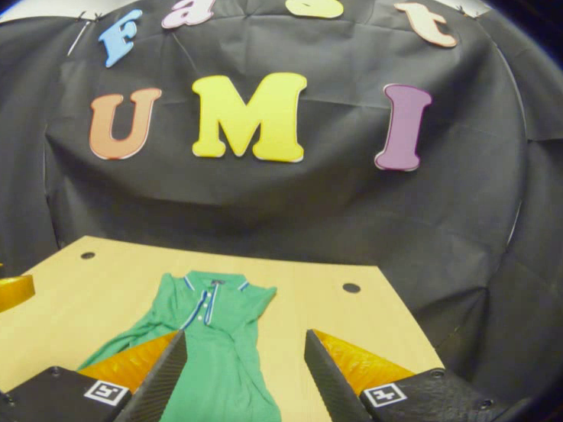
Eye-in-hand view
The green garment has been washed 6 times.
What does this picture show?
A gripper reaches over a table where a green collared shirt is laid out, in front of a black backdrop decorated with colorful letters.
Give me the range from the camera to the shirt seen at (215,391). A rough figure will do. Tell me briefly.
The z-distance from the camera to the shirt seen at (215,391) is 11 in.
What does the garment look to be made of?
Fabric, probably cotton
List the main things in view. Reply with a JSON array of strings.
["green polo shirt", "light wooden table", "black backdrop", "colorful letters", "two gripper fingers", "square black-and-white markers"]
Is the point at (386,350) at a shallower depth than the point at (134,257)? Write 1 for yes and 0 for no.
1
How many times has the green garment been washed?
It has been washed 6 times.
